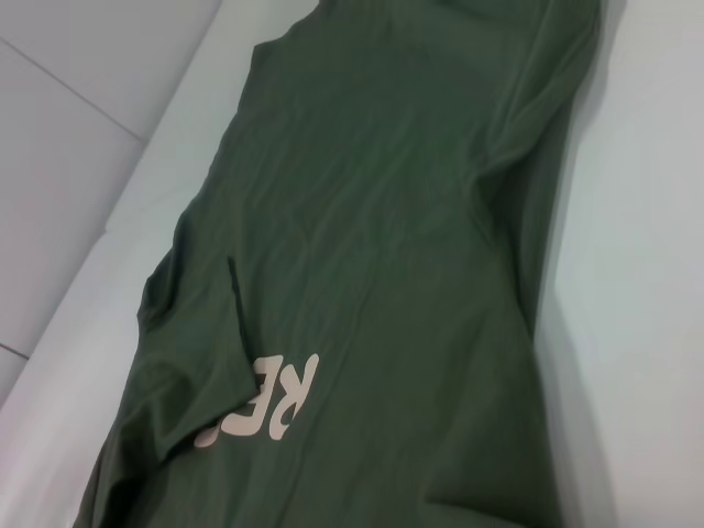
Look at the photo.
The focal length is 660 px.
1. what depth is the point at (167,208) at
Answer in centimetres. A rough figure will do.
79 centimetres
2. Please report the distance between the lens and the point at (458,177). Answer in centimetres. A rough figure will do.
37 centimetres
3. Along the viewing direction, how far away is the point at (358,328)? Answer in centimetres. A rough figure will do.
37 centimetres
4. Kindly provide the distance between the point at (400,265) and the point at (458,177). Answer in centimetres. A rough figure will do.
6 centimetres
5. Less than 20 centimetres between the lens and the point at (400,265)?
no
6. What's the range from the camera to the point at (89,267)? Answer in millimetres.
915 millimetres
